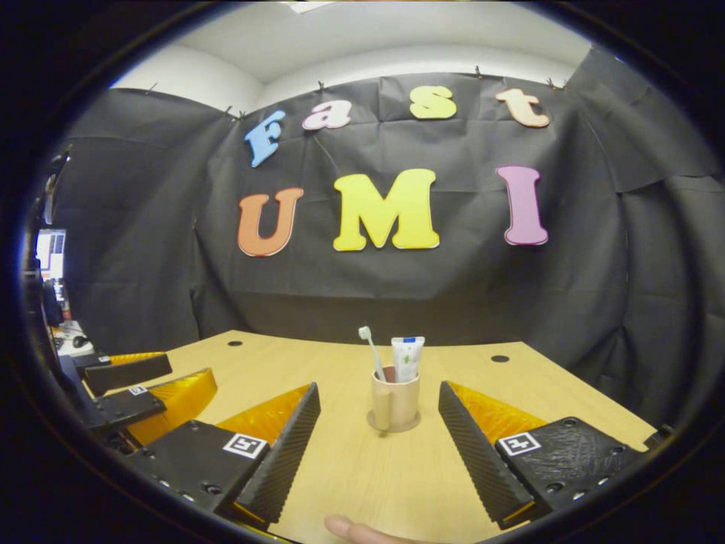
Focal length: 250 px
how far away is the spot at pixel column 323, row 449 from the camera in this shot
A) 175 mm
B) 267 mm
B
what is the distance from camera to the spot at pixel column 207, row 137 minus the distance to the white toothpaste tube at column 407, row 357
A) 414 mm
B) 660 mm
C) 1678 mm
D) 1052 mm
B
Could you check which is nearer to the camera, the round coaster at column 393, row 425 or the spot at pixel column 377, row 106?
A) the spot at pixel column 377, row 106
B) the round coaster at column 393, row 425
B
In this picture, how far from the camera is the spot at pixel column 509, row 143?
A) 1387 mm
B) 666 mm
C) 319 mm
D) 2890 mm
B
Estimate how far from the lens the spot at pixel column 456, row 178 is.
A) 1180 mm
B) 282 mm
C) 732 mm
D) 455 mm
C
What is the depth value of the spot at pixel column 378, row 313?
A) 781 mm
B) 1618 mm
A
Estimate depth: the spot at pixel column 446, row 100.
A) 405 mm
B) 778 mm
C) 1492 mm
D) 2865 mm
B
